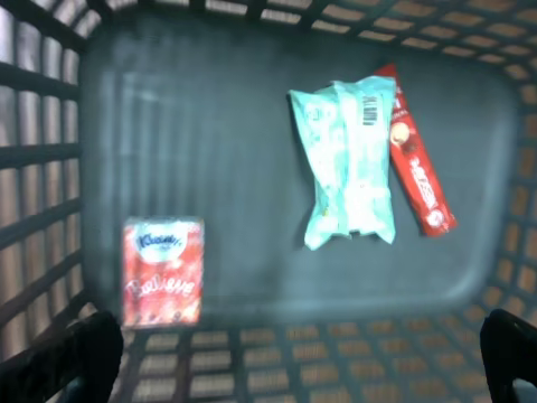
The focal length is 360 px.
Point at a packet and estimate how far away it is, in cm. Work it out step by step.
Pixel: (161, 240)
Edge pixels: (163, 218), (163, 325)
Size in pixels = 325 - 218 = 107 px
True size ~ 7.4 cm
Distance = focal length * true size / size in pixels = 360 * 7.4 / 107 = 24.9 cm
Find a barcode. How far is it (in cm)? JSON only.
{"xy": [367, 100], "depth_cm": 27.1}
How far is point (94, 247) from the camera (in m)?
0.25
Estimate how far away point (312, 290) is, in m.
0.31
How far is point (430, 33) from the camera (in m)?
0.25
